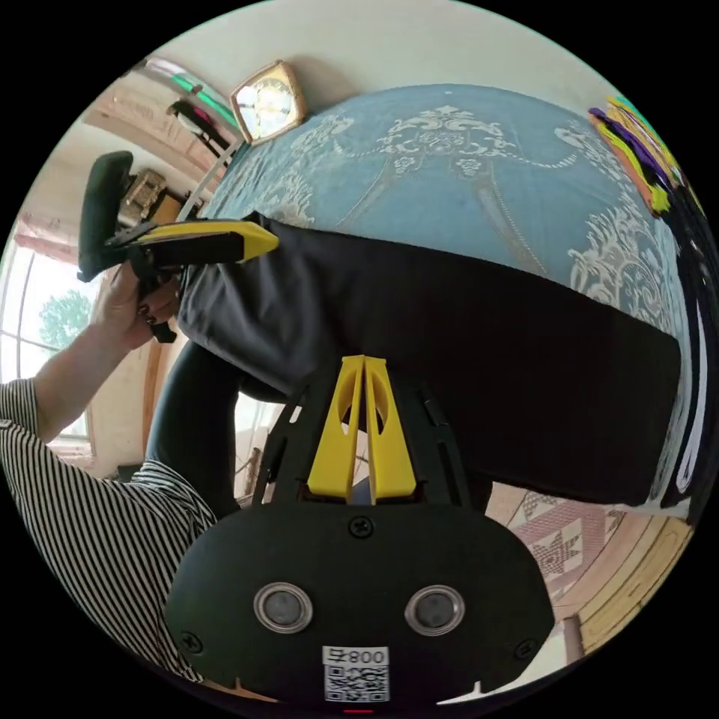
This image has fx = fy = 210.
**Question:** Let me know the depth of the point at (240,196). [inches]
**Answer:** The point at (240,196) sits about 22.3 in away.

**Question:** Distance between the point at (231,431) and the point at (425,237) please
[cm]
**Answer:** About 60.1 cm.

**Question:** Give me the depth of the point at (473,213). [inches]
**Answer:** Approximately 9.5 in.

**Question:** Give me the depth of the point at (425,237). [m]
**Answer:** Looks like 0.269 m.

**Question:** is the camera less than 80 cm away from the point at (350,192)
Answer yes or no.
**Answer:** yes

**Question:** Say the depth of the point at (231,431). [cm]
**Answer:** It's about 47.3 cm away.

